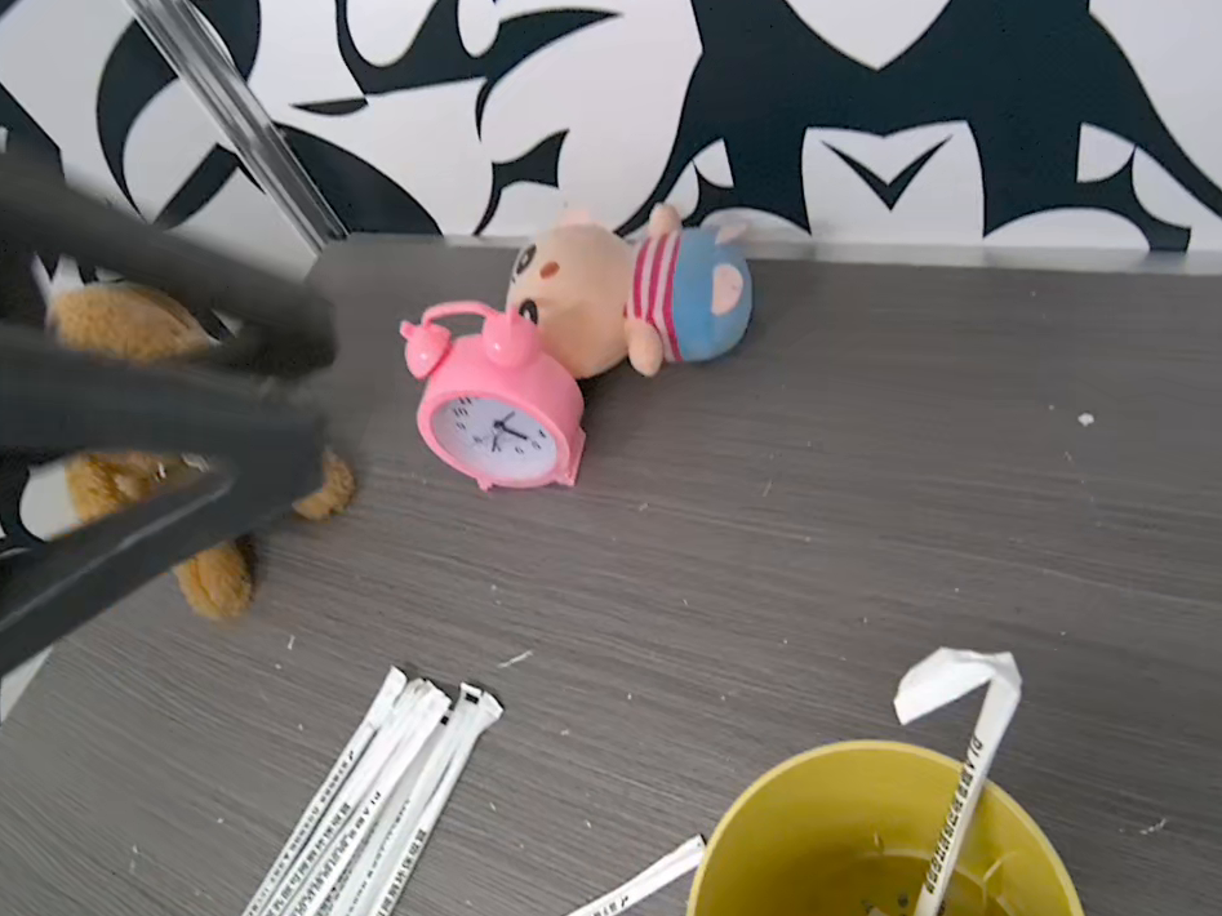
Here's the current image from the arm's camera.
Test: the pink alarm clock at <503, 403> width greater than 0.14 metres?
nope

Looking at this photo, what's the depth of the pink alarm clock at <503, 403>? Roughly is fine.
It's about 54 centimetres away.

